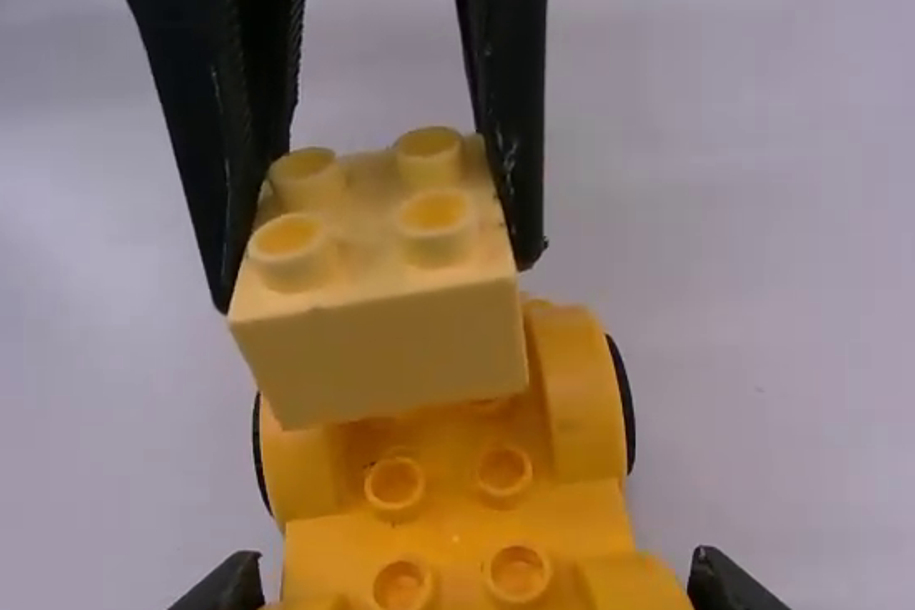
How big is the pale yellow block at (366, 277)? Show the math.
Physical size ~ 3.2 cm
Edge pixels: (231, 299), (511, 254)
Apparent size = sqrt((511 - 231)**2 + (299 - 254)**2) = 284 px
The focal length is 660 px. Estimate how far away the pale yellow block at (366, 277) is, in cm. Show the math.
Distance = focal length * physical size / apparent size = 660 * 3.2 / 284 = 7.4 cm
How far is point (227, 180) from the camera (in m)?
0.078
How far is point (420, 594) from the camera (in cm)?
8.7
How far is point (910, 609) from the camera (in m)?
0.102
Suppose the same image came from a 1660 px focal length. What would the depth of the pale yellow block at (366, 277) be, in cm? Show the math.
Distance = focal length * physical size / apparent size = 1660 * 3.2 / 284 = 18.7 cm
